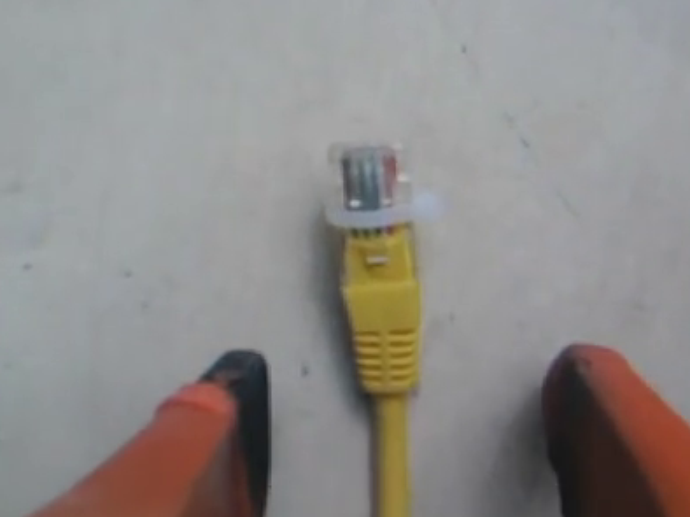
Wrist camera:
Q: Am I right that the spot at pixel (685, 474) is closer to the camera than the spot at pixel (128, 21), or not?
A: yes
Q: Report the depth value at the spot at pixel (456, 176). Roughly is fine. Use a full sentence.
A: The spot at pixel (456, 176) appears at a camera distance of 14 cm.
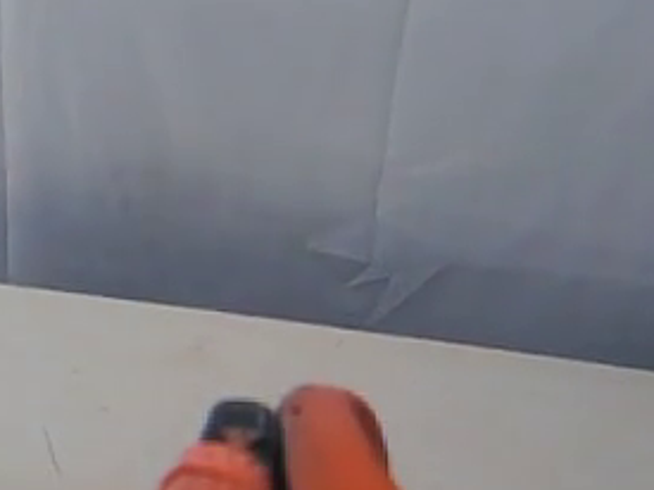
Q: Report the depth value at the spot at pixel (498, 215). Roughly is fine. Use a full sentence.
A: The spot at pixel (498, 215) appears at a camera distance of 78 cm.
